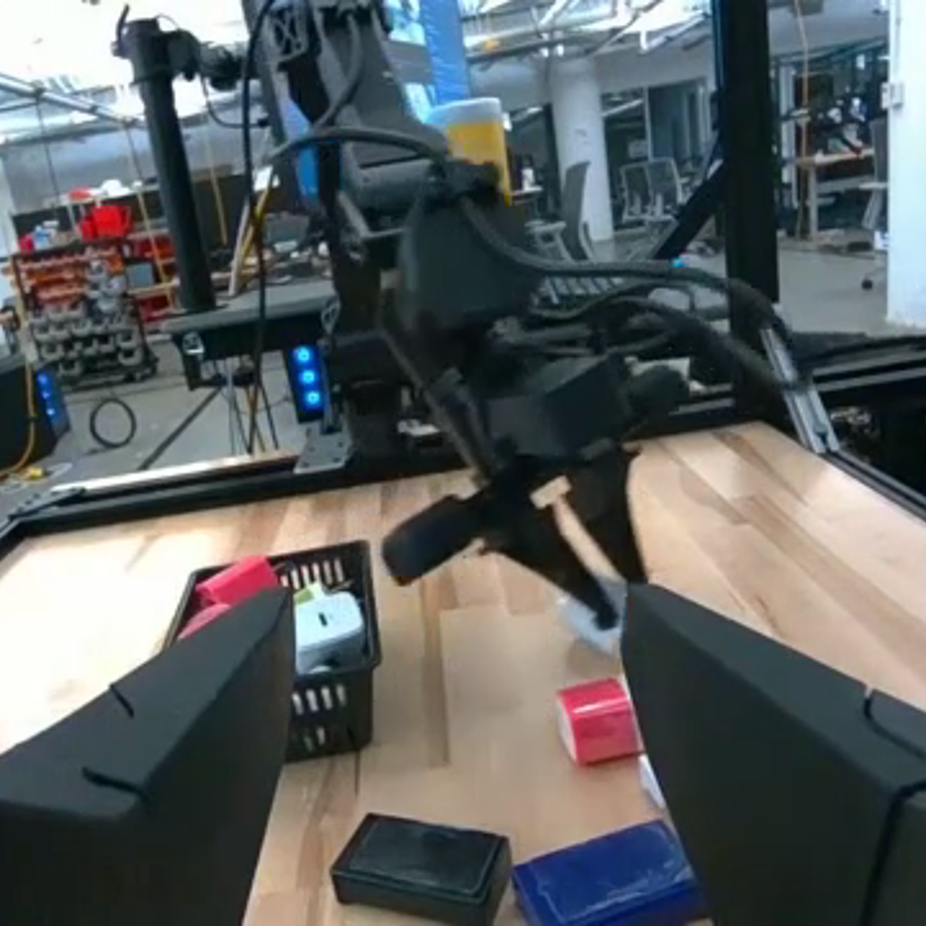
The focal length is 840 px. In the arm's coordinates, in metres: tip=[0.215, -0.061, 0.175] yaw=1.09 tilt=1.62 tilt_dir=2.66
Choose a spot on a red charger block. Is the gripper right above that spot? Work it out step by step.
Red charger block: pixel (245, 569)
Spot straight below the gripper: below the image
Offset right in the image: about -0.119 m
Offset up in the image: about 0.351 m
Image right, in the arm's axes = (cos(yaw), sin(yaw)) = (cos(1.09), sin(1.09)) = (0.462, 0.887)
Image up, in the arm's axes = (-sin(yaw), cos(yaw)) = (-0.887, 0.462)
Move = offset right * image right + offset up * image up = -0.119 * (0.462, 0.887) + 0.351 * (-0.887, 0.462) = (-0.366, 0.057) m
Target = tip + move = (0.215, -0.061) + (-0.366, 0.057) = (-0.151, -0.004) m
Distance to move = sqrt((-0.366)^2 + 0.057^2) = 0.370 m
Lined up (within 0.02 m)? 0.370 >= 0.02, so no
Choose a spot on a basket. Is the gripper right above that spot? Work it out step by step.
Basket: pixel (333, 698)
Spot straight below the gripper: below the image
Offset right in the image: about -0.064 m
Offset up in the image: about 0.242 m
Image right, in the arm's axes = (cos(yaw), sin(yaw)) = (cos(1.09), sin(1.09)) = (0.462, 0.887)
Image up, in the arm's axes = (-sin(yaw), cos(yaw)) = (-0.887, 0.462)
Move = offset right * image right + offset up * image up = -0.064 * (0.462, 0.887) + 0.242 * (-0.887, 0.462) = (-0.244, 0.055) m
Target = tip + move = (0.215, -0.061) + (-0.244, 0.055) = (-0.029, -0.006) m
Distance to move = sqrt((-0.244)^2 + 0.055^2) = 0.250 m
Lined up (within 0.02 m)? 0.250 >= 0.02, so no
